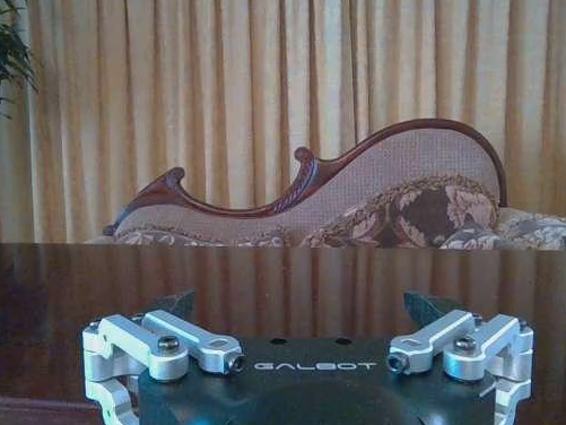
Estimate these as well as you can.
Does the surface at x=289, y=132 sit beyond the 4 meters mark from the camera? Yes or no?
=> no
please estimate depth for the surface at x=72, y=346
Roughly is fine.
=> about 0.4 meters
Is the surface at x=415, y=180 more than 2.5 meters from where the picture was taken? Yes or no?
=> no
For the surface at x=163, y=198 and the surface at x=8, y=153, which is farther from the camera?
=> the surface at x=8, y=153
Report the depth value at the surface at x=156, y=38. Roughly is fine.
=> about 2.4 meters
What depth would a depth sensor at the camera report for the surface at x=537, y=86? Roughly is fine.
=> about 2.2 meters
